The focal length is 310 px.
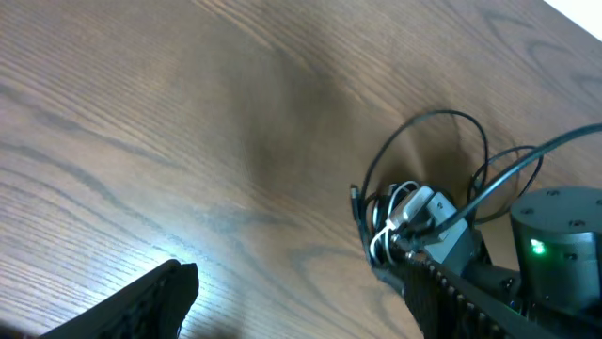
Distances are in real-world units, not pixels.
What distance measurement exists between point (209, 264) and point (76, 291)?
0.126 metres

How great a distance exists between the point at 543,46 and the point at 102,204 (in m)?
0.684

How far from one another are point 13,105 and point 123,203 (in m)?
0.145

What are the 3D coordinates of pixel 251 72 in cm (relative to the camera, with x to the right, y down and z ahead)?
(-6.3, -11.8, 37.3)

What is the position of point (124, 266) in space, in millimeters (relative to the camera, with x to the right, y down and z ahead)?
(-183, 98, 310)

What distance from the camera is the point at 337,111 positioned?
0.394 meters

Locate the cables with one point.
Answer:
(404, 202)

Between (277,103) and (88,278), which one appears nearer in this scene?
(88,278)

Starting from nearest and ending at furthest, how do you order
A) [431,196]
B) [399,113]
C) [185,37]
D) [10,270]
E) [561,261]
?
[561,261] < [431,196] < [10,270] < [185,37] < [399,113]

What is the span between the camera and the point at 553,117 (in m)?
0.489

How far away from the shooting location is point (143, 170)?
32.7cm

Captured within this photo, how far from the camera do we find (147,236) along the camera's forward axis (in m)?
0.319

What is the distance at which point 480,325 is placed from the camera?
0.067 m

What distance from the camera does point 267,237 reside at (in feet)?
1.146

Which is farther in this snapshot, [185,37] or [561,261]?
[185,37]

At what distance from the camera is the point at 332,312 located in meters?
0.355

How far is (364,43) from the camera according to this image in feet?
1.379

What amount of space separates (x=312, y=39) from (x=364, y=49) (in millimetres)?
74
